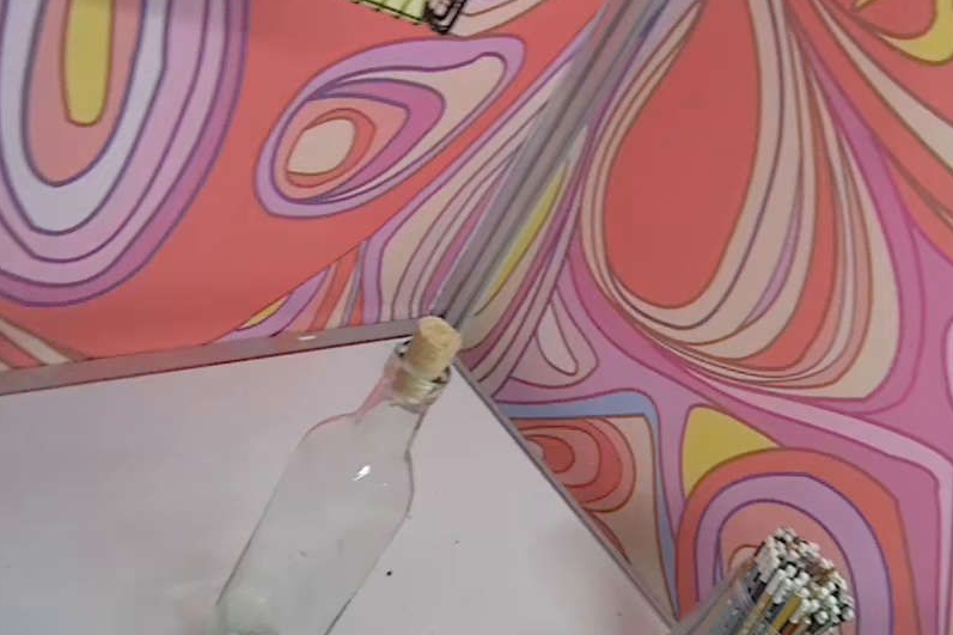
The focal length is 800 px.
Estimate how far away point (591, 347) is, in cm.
88.3
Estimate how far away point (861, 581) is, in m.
0.759
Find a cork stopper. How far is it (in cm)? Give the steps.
Position in the image: (432, 346)
Edges: (406, 399), (445, 321)
Size in pixels = √((445 − 406)² + (399 − 321)²) = 87 px
True size ≈ 4.0 cm
Distance from the camera = focal length × true size / size in pixels = 800 × 4.0 / 87 = 36.8 cm
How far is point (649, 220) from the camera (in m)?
0.817
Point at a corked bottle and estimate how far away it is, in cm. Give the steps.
Position in the image: (344, 490)
Edges: (276, 486), (388, 543)
Size in pixels = √((388 − 276)² + (543 − 486)²) = 126 px
True size ≈ 6.6 cm
Distance from the camera = focal length × true size / size in pixels = 800 × 6.6 / 126 = 41.9 cm
